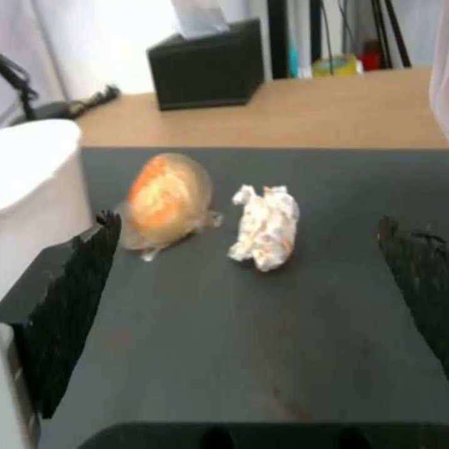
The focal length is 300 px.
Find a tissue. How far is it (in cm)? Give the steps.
Position in the image: (271, 216)
Edges: (239, 226), (295, 230)
Apparent size = √((295 - 239)² + (230 - 226)²) = 56 px
Actual size ≈ 4.8 cm
Depth = focal length · actual size / apparent size = 300 · 4.8 / 56 = 25.7 cm
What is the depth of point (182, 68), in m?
0.586
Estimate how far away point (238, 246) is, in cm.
25.8
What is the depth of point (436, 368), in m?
0.181
